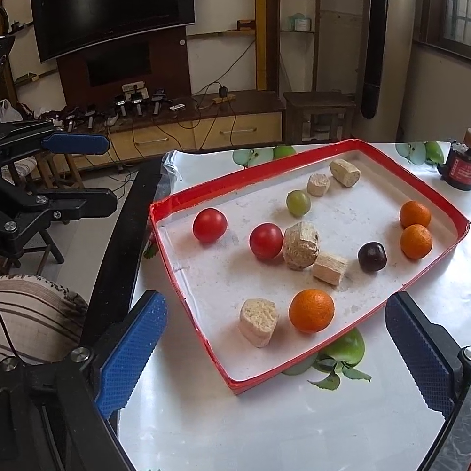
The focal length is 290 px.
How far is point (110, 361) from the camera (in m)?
0.067
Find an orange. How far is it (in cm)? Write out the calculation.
Pixel: (312, 308)
Edge pixels: (304, 332), (318, 289)
Apparent span = sqrt((318 - 304)^2 + (332 - 289)^2) = 45 px
Real span ≈ 3.3 cm
Distance from the camera = focal length * real span / apparent span = 290 * 3.3 / 45 = 21.3 cm
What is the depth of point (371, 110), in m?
1.887
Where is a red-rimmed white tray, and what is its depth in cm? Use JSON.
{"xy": [213, 278], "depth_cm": 25.1}
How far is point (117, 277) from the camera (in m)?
0.249
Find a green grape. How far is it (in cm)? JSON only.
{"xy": [299, 204], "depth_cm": 30.4}
